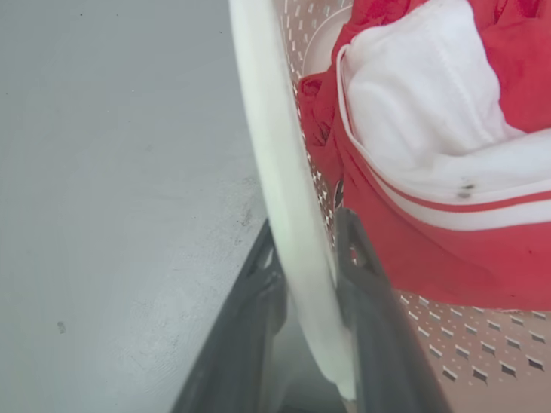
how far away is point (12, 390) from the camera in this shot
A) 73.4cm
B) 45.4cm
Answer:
B)
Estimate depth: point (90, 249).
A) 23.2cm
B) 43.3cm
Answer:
B)
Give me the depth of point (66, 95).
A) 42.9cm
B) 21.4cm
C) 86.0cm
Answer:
A)
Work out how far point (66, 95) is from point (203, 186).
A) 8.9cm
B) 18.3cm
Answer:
B)
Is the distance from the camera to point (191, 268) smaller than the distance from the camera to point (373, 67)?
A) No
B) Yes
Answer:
A)
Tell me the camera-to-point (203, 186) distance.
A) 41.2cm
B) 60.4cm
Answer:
A)
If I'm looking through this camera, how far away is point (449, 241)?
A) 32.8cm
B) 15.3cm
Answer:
B)
